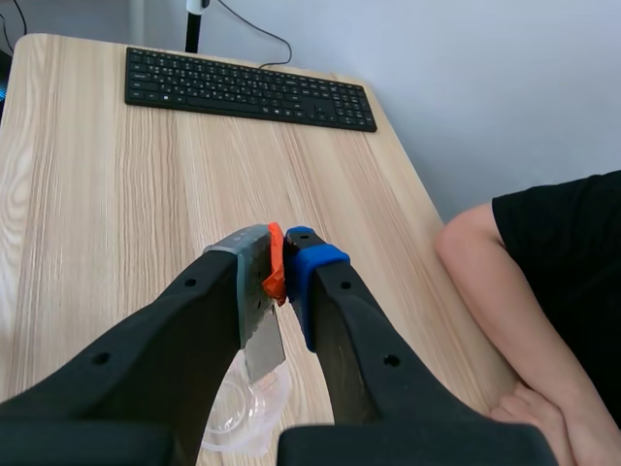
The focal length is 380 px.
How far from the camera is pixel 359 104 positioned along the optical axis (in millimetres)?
704

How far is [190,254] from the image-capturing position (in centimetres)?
43.7

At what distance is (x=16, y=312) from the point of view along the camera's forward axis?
13.58 inches

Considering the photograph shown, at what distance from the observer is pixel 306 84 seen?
26.64 inches

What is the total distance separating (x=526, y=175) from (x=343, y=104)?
0.38m

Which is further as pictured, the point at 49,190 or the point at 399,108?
the point at 399,108

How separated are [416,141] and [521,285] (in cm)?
41.7

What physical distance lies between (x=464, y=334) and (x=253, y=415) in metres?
0.29

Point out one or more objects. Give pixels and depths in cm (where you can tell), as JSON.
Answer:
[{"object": "plate", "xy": [231, 412], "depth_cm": 35.8}, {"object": "tag", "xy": [274, 267]}]

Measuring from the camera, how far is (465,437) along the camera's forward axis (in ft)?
0.14

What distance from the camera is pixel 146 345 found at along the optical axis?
0.07 meters

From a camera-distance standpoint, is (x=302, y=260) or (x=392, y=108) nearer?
(x=302, y=260)

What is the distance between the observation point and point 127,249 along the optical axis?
0.41 meters

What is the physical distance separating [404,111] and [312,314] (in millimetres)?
745

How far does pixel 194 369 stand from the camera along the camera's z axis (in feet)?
0.28

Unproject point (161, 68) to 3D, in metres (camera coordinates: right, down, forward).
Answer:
(-0.236, -0.248, 0.574)

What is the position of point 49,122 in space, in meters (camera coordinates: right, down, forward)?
(-0.336, -0.136, 0.472)

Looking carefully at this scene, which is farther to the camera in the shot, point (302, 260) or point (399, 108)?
point (399, 108)
